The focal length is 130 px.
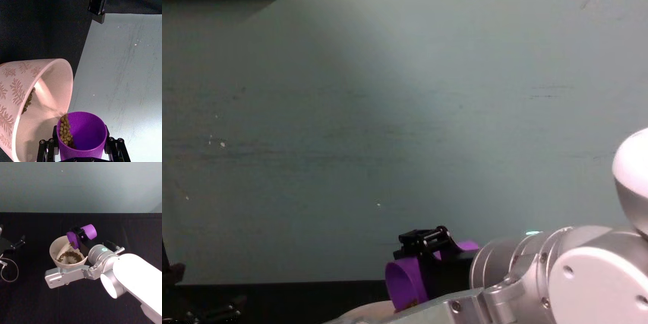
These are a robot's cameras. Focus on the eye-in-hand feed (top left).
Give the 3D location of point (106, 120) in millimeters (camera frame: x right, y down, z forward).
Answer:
(131, 205, 707)

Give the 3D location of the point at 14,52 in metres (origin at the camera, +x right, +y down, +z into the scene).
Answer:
(-0.096, -0.041, 0.184)

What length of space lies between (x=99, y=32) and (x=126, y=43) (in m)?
0.164

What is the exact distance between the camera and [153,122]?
2.171ft

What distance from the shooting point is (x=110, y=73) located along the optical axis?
0.736 m

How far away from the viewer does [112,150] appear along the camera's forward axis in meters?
0.131

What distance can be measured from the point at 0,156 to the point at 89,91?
1.855 feet

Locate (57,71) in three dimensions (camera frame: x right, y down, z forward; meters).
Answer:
(-0.034, -0.015, 0.193)

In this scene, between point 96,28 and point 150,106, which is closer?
point 150,106

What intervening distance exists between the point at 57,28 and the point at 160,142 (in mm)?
685

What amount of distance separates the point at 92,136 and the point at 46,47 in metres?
0.184

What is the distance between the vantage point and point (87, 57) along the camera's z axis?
30.61 inches

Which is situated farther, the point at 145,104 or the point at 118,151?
the point at 145,104

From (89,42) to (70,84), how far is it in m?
0.624

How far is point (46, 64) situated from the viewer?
0.132m

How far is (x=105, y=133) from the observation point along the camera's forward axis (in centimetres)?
14.7

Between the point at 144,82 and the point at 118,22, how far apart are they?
36.8 centimetres

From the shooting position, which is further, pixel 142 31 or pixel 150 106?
pixel 142 31

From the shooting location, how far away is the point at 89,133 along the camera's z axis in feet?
0.547

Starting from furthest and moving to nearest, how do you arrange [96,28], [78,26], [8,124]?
[96,28]
[78,26]
[8,124]

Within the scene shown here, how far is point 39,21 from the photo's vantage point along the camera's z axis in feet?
0.717

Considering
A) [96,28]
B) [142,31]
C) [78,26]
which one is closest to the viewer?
[78,26]

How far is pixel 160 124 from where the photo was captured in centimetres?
65.5
